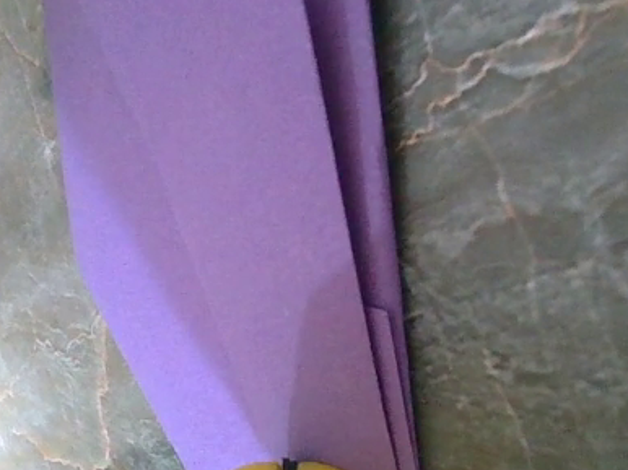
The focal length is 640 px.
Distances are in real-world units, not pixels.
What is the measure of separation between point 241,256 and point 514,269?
0.126ft

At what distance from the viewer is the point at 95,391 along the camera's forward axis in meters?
0.153

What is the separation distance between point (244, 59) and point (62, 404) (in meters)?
0.135

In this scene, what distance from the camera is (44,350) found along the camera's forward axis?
0.177 metres

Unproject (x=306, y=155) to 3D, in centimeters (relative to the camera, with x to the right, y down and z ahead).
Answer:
(-0.1, -0.9, 7.4)

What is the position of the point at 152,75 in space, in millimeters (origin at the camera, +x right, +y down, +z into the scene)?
(-23, -23, 92)

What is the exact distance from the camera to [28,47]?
14.5 centimetres

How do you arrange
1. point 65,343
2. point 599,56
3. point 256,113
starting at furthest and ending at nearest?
point 65,343 > point 256,113 > point 599,56

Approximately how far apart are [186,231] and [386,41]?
0.141 feet

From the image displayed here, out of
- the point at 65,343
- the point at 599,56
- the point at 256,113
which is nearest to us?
the point at 599,56

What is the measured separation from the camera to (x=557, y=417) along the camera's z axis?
62mm

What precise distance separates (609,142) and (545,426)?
2.8cm

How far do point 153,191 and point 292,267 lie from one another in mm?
35

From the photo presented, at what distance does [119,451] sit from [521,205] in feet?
0.405

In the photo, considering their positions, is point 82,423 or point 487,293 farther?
point 82,423

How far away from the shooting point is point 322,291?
77mm

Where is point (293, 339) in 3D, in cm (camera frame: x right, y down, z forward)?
(-0.3, 1.4, 8.3)

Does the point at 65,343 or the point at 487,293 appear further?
the point at 65,343

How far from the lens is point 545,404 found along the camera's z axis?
6.2 cm

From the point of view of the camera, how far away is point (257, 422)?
0.095 m

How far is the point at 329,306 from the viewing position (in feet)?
0.253

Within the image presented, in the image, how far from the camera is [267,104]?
7.6 centimetres

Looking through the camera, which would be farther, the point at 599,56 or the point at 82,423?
the point at 82,423
